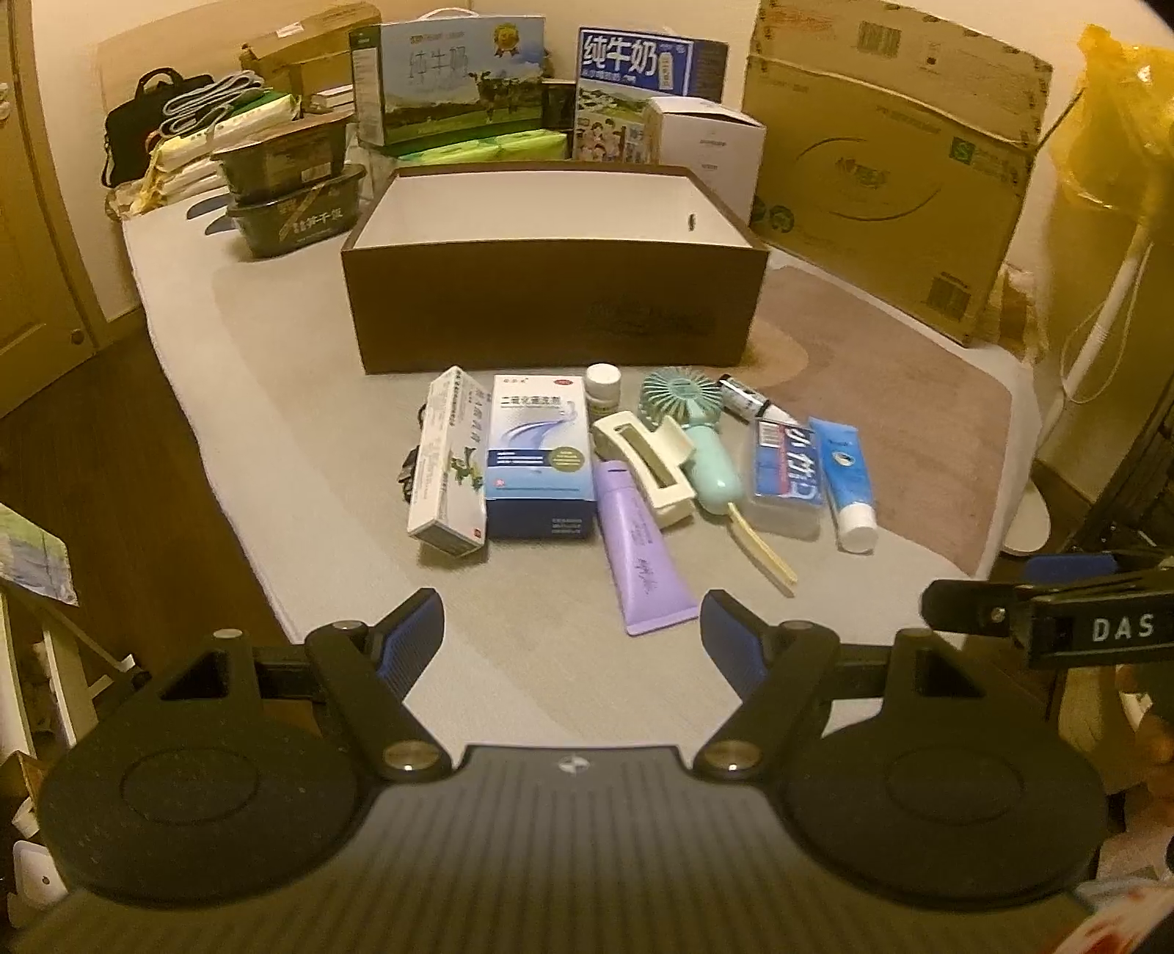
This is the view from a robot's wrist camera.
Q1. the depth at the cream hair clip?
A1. around 14.4 inches

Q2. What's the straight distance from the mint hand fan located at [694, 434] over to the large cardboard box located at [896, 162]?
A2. around 18.8 inches

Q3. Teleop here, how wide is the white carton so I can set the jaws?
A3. around 1.7 inches

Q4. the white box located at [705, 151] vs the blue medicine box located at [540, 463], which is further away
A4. the white box

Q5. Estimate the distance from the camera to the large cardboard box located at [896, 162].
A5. around 19.7 inches

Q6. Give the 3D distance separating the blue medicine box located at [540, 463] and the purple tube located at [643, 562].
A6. around 3.3 inches

